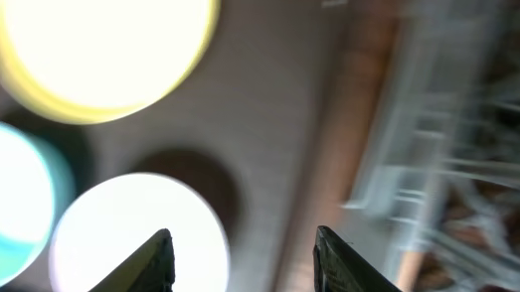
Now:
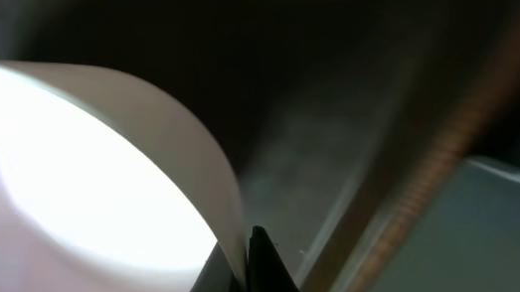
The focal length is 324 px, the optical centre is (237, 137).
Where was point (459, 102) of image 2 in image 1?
[334, 172]
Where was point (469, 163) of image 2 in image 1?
[353, 207]
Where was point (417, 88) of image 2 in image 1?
[307, 167]
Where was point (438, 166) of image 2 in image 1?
[335, 210]
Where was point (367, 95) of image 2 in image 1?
[281, 173]
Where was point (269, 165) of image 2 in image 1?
[236, 217]
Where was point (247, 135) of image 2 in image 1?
[221, 201]
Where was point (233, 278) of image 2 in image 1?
on the gripper
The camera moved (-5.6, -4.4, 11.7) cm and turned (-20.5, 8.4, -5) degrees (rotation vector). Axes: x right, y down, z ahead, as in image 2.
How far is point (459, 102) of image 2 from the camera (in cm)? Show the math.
In image 1: (334, 172)
Lens distortion: small
Without the rotation = (334, 172) rotated by (20.5, -8.4, 5) degrees = (287, 61)
Parallax in x = 287 - 459 = -172 px
Pixels from centre = 287 - 237 = 50 px
Depth = (focal length * move right - pixels from centre * move ahead) / parallax = (324 * (-5.6) - 50 * 11.7) / (-172) = (-1814.4 - 585) / (-172) = -2399.4 / (-172) = 14.0 cm
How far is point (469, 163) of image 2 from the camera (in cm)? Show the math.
In image 1: (353, 207)
Lens distortion: small
Without the rotation = (353, 207) rotated by (20.5, -8.4, 5) degrees = (299, 97)
Parallax in x = 299 - 469 = -170 px
Pixels from centre = 299 - 237 = 62 px
Depth = (focal length * move right - pixels from centre * move ahead) / parallax = (324 * (-5.6) - 62 * 11.7) / (-170) = (-1814.4 - 725.4) / (-170) = -2539.8 / (-170) = 14.9 cm
